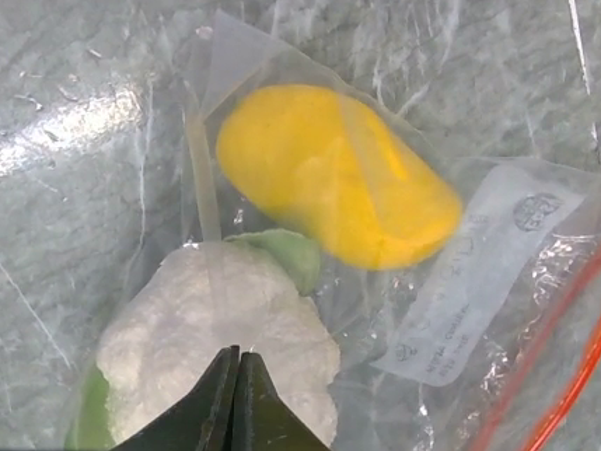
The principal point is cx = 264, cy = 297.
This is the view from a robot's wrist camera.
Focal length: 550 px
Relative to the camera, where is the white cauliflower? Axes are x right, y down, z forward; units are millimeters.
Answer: (-19, -1, 229)
